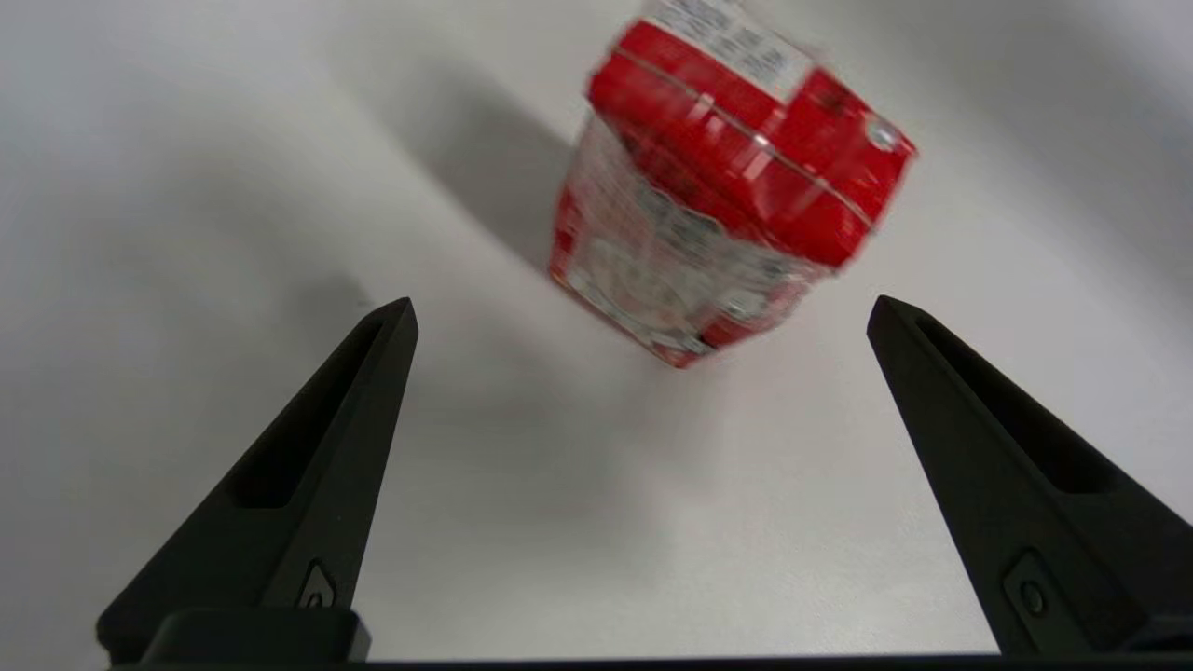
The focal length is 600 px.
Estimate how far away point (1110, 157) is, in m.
0.194
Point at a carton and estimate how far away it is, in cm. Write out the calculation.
Position in the image: (722, 187)
Endpoints: (585, 96), (828, 276)
Span in the image = sqrt((828 - 585)^2 + (276 - 96)^2) = 302 px
Real span: about 4.6 cm
Distance from the camera = focal length * real span / span in the image = 600 * 4.6 / 302 = 9.1 cm
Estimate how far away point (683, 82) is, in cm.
8.6
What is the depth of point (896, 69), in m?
0.194
